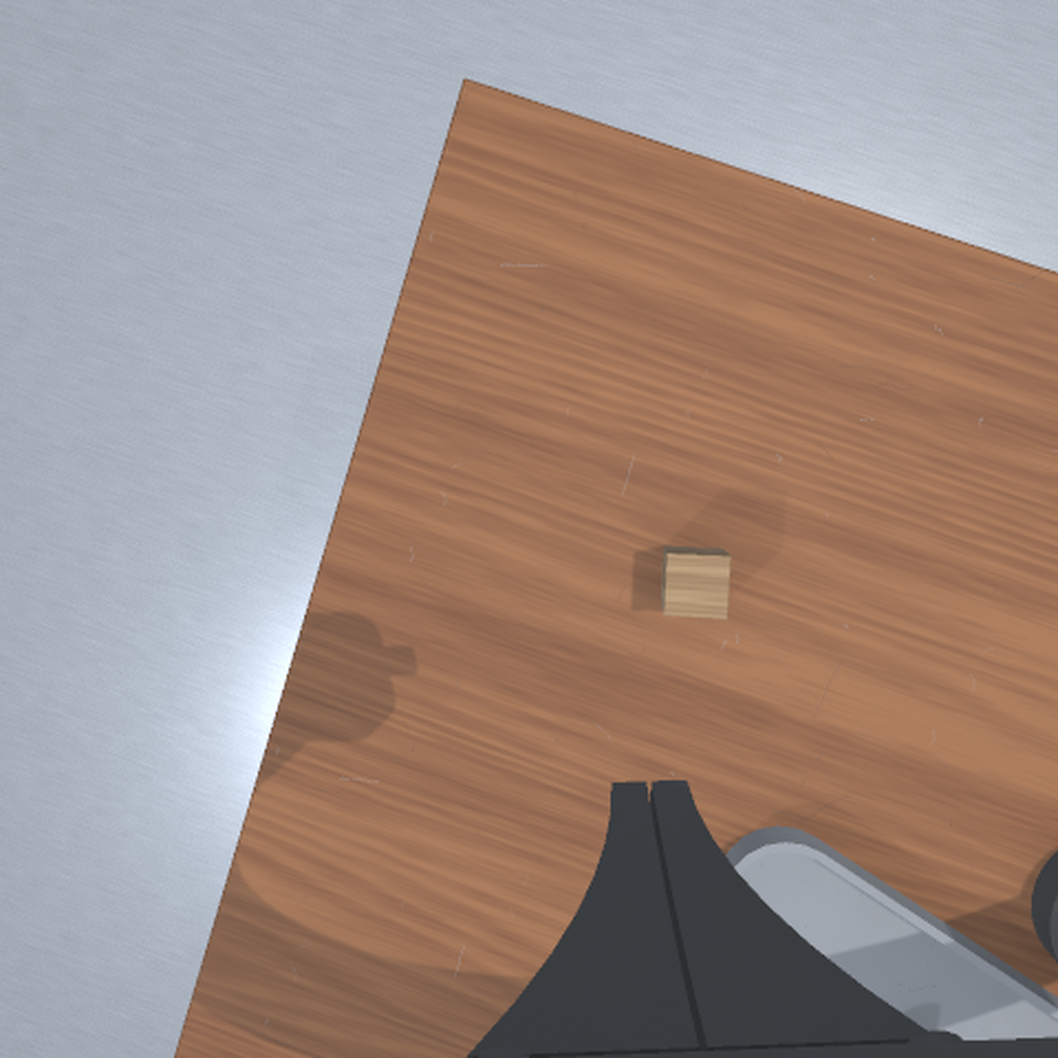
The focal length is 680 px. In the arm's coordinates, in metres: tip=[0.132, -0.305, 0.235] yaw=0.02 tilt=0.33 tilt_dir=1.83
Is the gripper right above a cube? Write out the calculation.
Cube: pixel (695, 583)
Going straight down, the gripper lands at: (634, 558)
Error right in the picture: about 0.030 m
Error up in the picture: about -0.008 m
Picture right, in the arm's axes = (cos(yaw), sin(yaw)) = (cos(0.02), sin(0.02)) = (1.000, 0.020)
Picture up, in the arm's axes = (-sin(yaw), cos(yaw)) = (-0.020, 1.000)
Move = error right * picture right + error up * picture up = 0.030 * (1.000, 0.020) + (-0.008) * (-0.020, 1.000) = (0.030, -0.007) m
Goal = tip + move = (0.132, -0.305) + (0.030, -0.007) = (0.162, -0.312) m
Distance to move = sqrt(0.030^2 + (-0.007)^2) = 0.031 m
Lined up (within 0.02 m)? 0.031 >= 0.02, so no
